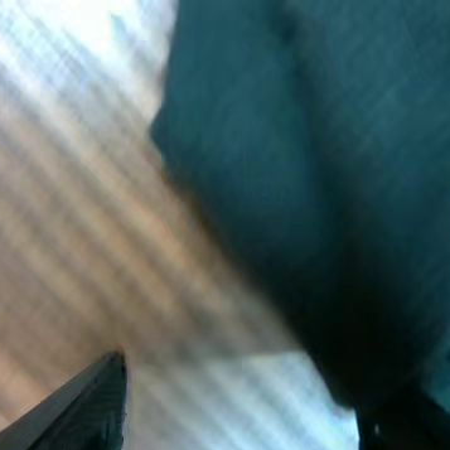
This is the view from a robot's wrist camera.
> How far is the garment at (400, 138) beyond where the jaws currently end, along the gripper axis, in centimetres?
1.6 centimetres
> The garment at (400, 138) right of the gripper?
yes
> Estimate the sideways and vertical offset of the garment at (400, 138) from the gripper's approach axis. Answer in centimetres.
right 3.5 centimetres, up 5.1 centimetres
